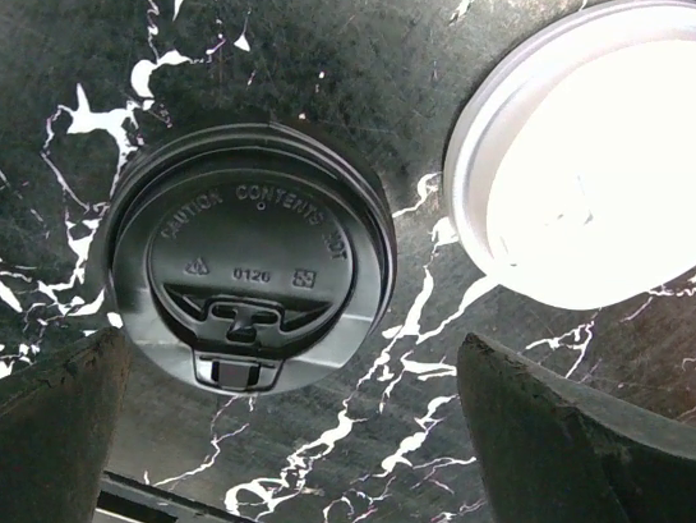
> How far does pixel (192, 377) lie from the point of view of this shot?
approx. 17.1 centimetres
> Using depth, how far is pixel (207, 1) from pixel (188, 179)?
approx. 4.4 centimetres
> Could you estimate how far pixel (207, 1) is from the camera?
approx. 13.6 centimetres
